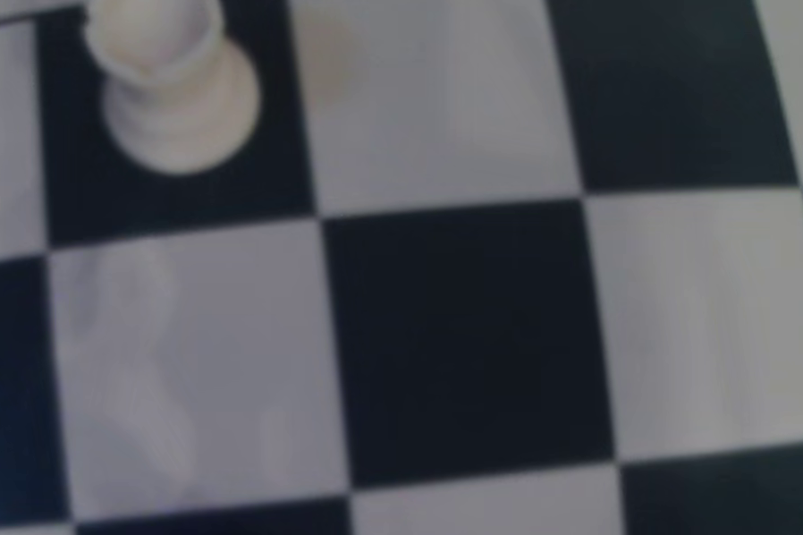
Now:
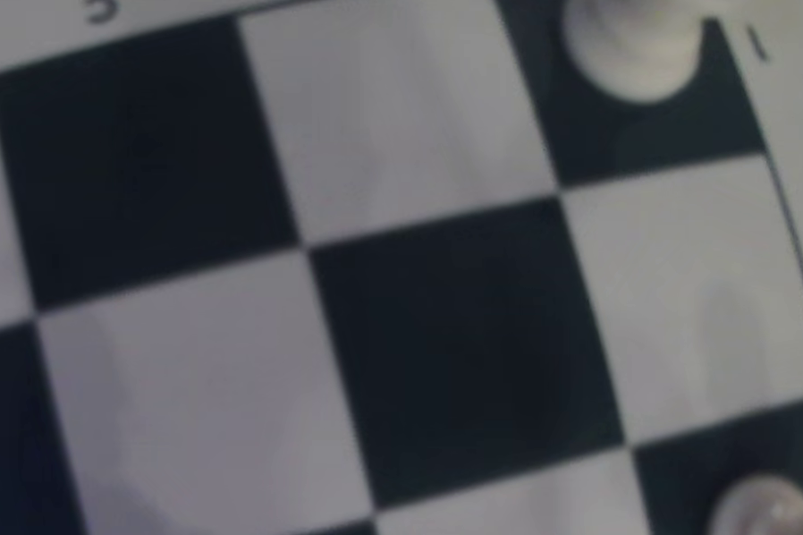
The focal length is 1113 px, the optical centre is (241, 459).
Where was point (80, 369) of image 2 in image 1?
[623, 250]
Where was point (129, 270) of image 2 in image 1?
[669, 170]
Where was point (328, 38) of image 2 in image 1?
out of view
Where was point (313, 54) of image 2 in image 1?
out of view
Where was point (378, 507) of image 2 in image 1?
out of view
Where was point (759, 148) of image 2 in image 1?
out of view
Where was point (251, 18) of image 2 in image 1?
out of view
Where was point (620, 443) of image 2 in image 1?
out of view
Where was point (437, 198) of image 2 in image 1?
out of view
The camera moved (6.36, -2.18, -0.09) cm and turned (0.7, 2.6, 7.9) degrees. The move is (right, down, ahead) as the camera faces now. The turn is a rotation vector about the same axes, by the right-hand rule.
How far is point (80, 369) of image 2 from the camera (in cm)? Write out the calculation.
Match in image 1: (623, 250)
Lens distortion: too large to triangulate
Depth by eye ≈ 14.7 cm
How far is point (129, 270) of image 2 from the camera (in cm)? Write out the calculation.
Match in image 1: (669, 170)
Lens distortion: too large to triangulate
Depth by eye ≈ 14.7 cm
